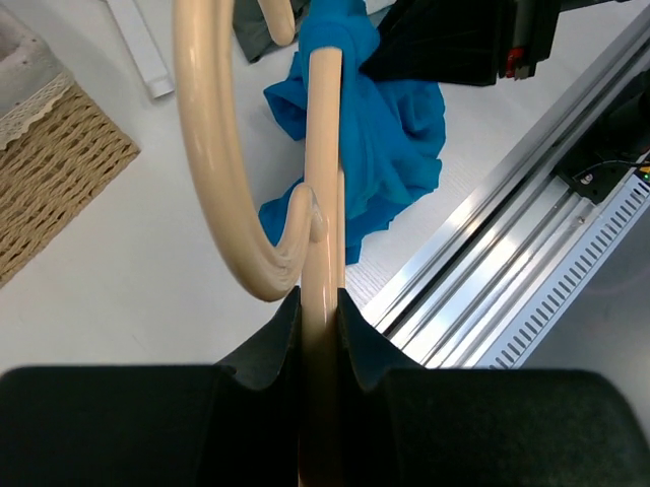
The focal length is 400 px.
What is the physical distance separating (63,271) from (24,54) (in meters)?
0.231

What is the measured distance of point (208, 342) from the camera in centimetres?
42.3

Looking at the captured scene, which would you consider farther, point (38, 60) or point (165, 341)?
point (165, 341)

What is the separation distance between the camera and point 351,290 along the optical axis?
445 mm

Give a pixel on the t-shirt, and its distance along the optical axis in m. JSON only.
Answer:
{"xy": [386, 132], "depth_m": 0.255}

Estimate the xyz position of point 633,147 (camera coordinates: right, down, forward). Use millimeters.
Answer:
(365, -119, 466)

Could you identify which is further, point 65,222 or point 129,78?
point 129,78

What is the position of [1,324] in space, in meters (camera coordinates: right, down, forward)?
(-0.340, 0.081, 0.410)

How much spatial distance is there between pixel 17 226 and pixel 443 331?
1.475 ft

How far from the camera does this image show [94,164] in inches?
16.09

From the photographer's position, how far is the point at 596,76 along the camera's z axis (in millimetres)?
524

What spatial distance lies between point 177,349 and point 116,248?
0.131 metres

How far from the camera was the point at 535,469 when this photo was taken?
0.095 ft

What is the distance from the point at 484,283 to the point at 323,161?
0.377 m

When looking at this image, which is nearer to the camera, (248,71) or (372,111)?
(372,111)

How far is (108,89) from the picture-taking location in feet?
1.532

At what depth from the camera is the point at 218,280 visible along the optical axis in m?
0.436

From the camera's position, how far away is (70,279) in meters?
0.424
